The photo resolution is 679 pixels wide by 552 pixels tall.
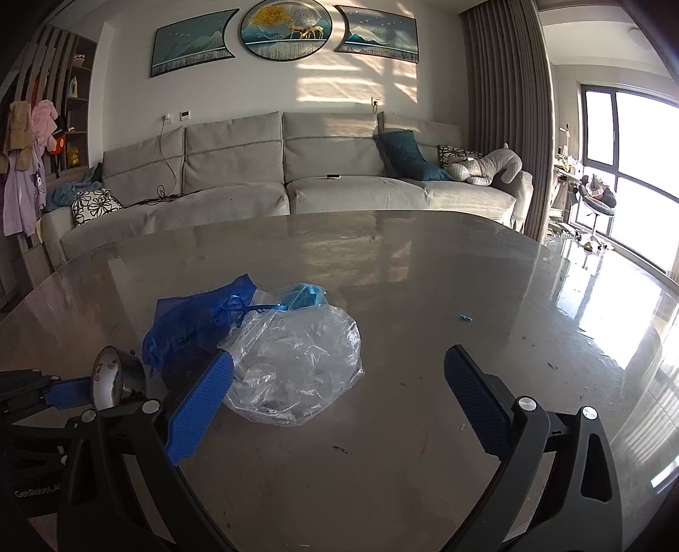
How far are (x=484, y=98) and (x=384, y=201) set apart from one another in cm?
174.2

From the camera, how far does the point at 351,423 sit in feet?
0.510

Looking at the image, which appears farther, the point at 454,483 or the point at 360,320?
the point at 360,320

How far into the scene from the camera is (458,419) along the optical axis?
0.492 ft

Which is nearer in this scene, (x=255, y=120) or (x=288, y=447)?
(x=288, y=447)

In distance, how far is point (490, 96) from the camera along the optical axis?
1.617 metres

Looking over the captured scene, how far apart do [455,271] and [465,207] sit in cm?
123.9

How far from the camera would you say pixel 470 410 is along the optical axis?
7.9 centimetres

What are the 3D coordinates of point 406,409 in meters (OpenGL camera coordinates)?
(0.047, -0.091, -0.164)

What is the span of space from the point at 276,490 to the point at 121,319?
287mm

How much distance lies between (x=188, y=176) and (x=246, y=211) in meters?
0.790

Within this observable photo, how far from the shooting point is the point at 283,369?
142mm

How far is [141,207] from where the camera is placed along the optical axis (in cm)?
112.0

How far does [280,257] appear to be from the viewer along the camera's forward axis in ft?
1.336

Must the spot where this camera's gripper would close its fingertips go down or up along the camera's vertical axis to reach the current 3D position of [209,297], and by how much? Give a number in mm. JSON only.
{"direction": "up", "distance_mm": 23}

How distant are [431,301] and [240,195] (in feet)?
3.740

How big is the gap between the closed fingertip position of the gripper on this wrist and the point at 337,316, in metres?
0.041

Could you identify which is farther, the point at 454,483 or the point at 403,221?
the point at 403,221

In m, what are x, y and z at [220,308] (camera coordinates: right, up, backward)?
(-0.086, -0.021, -0.174)

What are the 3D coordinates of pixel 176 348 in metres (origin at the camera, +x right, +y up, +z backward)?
(-0.115, -0.049, -0.154)

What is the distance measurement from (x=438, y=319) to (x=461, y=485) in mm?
175

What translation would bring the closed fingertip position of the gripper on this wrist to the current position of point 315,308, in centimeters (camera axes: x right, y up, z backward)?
(-1.7, 1.7, -4.4)

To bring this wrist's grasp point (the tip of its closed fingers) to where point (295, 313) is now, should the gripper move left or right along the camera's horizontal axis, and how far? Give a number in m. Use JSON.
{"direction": "left", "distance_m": 0.030}

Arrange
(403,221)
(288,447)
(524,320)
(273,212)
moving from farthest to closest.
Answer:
(273,212) → (403,221) → (524,320) → (288,447)

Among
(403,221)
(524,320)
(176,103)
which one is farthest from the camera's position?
(176,103)

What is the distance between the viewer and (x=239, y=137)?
1532mm

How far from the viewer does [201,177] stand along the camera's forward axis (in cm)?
150.2
